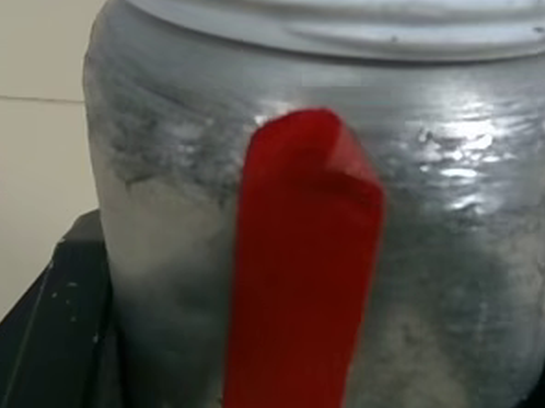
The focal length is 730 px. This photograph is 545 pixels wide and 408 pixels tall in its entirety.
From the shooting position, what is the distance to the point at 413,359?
0.059m

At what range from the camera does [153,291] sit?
6.1cm

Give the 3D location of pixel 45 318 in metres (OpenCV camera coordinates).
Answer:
(-0.021, 0.011, 0.067)

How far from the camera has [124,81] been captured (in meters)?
0.059

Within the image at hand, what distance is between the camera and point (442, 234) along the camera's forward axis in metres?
0.055

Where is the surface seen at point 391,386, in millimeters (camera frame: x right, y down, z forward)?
(10, 15, 60)

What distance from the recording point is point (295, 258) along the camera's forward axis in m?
0.056

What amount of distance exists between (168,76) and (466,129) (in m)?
0.023

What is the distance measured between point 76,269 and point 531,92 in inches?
1.76

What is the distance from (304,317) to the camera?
0.189 feet

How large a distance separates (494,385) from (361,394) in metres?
0.011

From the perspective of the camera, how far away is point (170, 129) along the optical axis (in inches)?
2.23

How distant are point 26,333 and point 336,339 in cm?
2.8

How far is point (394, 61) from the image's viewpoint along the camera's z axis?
0.055 m

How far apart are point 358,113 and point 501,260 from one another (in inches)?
0.63

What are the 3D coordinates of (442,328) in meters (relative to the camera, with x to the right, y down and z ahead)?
(0.013, 0.010, 0.058)

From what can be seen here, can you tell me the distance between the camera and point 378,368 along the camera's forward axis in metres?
0.059
